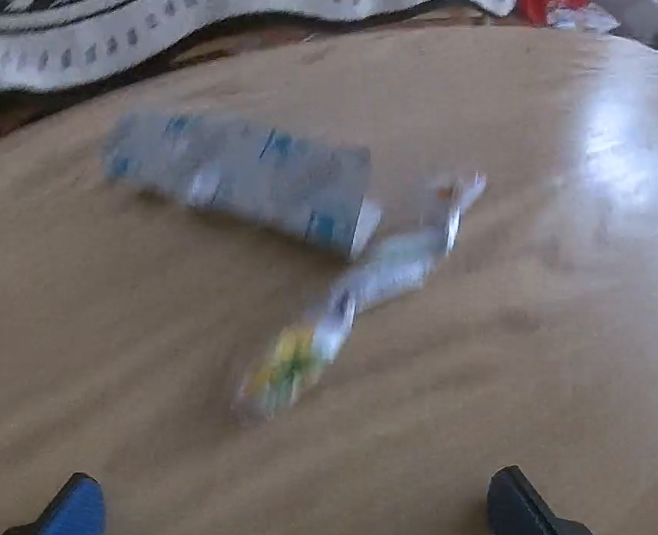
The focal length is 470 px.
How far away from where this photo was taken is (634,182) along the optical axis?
217 mm

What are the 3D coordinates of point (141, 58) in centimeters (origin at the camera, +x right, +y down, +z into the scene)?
(-26.4, -31.7, 60.8)

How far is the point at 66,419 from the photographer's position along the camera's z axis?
0.387ft

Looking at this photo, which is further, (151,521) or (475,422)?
(475,422)

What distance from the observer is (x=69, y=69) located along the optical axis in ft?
1.807

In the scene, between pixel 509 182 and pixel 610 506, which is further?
pixel 509 182

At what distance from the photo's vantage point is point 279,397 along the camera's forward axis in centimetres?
12.8

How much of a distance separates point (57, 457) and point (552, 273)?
0.180m

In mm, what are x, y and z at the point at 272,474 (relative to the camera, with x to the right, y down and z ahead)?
(-14, 53, 113)

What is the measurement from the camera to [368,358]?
0.453ft

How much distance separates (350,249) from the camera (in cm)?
15.3

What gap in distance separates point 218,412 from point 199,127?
104mm

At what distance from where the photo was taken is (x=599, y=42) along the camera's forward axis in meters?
0.381

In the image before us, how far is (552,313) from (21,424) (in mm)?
180

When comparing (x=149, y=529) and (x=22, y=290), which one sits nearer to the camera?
(x=149, y=529)

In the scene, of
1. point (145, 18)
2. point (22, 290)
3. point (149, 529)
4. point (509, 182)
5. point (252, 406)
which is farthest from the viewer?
point (145, 18)

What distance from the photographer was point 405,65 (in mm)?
269

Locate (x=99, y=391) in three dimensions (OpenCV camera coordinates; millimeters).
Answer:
(-68, 35, 125)

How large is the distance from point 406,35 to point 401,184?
176 millimetres

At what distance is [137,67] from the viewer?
614 mm

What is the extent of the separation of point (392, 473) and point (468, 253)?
87mm

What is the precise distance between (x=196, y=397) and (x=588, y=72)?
36.5 centimetres

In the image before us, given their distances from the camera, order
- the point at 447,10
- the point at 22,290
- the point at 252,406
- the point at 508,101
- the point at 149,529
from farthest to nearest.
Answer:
the point at 447,10
the point at 508,101
the point at 22,290
the point at 252,406
the point at 149,529
